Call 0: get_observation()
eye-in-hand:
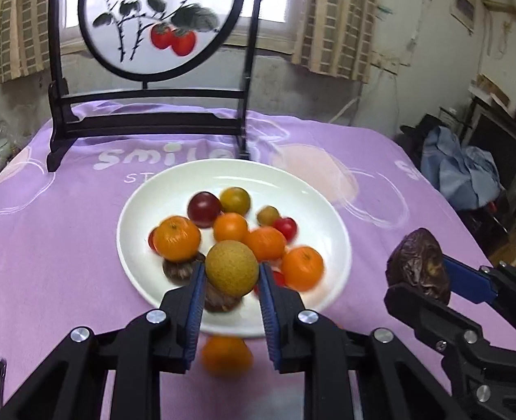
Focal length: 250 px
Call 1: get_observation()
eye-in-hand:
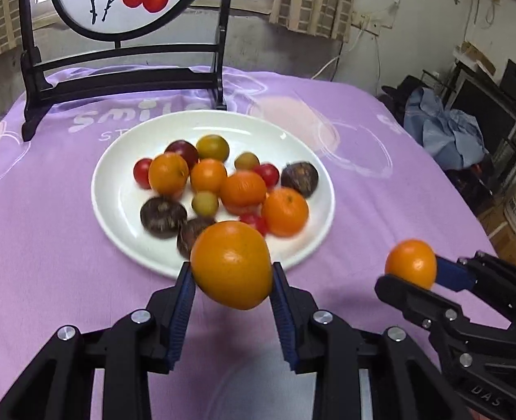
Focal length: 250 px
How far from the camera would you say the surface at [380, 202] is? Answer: Close to 32.0 centimeters.
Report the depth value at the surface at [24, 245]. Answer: 17.1 centimeters.
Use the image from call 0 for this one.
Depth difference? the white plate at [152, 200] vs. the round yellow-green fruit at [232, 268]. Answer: That's about 17.8 centimeters.
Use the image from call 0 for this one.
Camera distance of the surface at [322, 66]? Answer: 76.3 centimeters, roughly.
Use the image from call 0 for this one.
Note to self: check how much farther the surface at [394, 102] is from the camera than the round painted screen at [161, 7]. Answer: That's about 84.4 centimeters.
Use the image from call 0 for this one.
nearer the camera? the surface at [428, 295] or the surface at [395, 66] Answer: The surface at [428, 295], I think.
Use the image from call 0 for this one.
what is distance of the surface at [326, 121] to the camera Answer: The depth is 114.8 centimeters.
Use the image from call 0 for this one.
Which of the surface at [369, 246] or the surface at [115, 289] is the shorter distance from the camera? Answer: The surface at [115, 289], I think.
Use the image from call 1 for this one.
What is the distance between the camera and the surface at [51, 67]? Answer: 26.2 centimeters.
